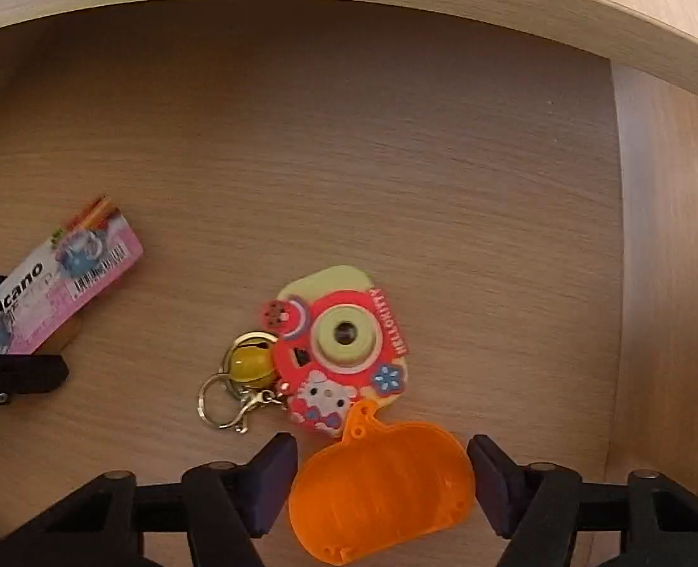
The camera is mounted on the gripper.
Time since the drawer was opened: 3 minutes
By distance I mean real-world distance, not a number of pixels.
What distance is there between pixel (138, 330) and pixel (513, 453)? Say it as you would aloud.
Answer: sixteen centimetres
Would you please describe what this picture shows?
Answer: A black gripper is around an orange plastic piece over a wooden surface, with a colourful toy keychain and a pink printed package nearby.
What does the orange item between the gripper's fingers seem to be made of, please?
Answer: It seems to be made of plastic.
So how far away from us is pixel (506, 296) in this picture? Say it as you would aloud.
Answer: nineteen centimetres
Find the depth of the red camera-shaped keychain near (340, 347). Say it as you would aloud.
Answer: sixteen centimetres
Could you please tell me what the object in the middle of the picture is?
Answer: A Hello Kitty camera-shaped keychain
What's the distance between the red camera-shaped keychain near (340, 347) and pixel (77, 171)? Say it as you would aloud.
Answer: seventeen centimetres
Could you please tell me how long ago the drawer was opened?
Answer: 3 minutes
